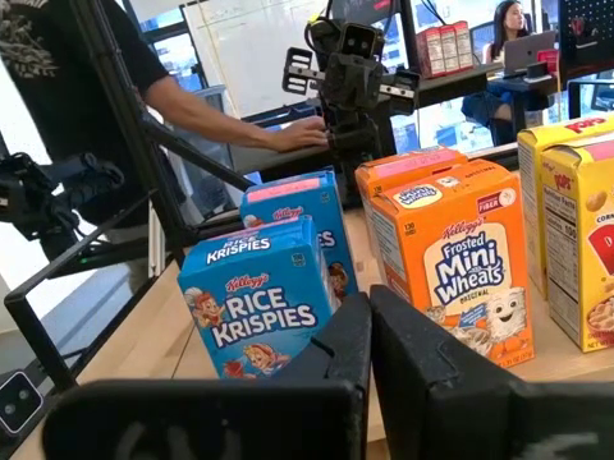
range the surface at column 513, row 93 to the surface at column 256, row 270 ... 2.946 m
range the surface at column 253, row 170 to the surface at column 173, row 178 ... 0.305 m
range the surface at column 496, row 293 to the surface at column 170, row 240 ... 0.678 m
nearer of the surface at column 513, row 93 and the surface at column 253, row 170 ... The surface at column 253, row 170
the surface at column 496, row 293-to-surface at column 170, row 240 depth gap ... 0.568 m
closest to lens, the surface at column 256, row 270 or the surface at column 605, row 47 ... The surface at column 256, row 270
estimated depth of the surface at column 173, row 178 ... 0.804 m
